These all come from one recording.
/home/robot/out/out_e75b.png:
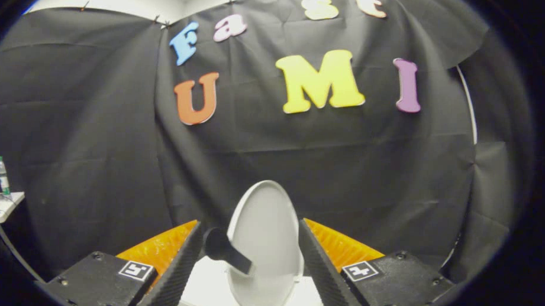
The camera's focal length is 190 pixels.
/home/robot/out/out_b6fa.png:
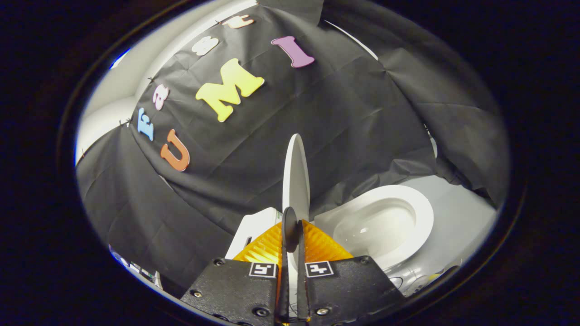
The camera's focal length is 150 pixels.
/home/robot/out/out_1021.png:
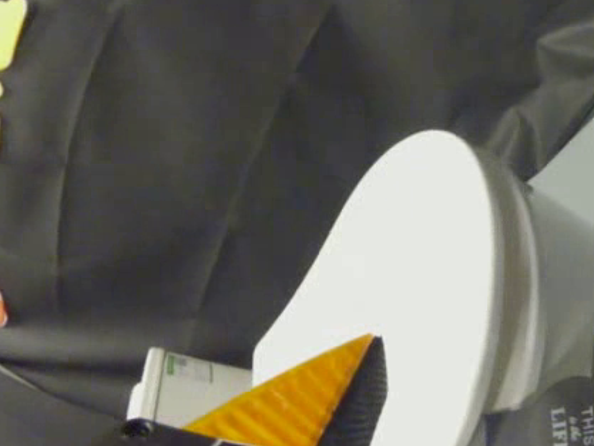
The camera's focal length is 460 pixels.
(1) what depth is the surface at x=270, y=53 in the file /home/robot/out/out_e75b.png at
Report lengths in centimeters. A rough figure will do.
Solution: Approximately 89 centimetres.
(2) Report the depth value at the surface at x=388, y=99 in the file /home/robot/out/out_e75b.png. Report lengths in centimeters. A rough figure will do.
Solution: Approximately 79 centimetres.
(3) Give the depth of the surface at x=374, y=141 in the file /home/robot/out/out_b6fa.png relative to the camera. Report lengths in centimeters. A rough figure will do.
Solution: Approximately 94 centimetres.
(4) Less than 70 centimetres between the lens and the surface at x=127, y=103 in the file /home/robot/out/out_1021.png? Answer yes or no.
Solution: No.
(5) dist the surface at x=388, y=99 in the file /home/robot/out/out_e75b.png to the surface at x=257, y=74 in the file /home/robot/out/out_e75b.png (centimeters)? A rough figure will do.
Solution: Approximately 71 centimetres.
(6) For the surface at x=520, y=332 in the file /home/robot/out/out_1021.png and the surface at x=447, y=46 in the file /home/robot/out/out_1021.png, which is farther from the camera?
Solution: The surface at x=447, y=46 in the file /home/robot/out/out_1021.png.
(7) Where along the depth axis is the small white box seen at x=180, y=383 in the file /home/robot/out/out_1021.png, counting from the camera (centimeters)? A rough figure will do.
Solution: Approximately 60 centimetres.
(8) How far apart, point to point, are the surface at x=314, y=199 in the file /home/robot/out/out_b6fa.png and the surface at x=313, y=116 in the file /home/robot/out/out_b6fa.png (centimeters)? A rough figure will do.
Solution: Approximately 75 centimetres.
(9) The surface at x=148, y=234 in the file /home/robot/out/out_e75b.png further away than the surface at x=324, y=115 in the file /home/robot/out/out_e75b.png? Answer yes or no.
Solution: Yes.
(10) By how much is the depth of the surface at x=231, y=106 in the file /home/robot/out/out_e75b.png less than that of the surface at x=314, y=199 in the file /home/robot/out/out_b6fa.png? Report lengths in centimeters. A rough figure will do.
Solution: 17 centimetres.
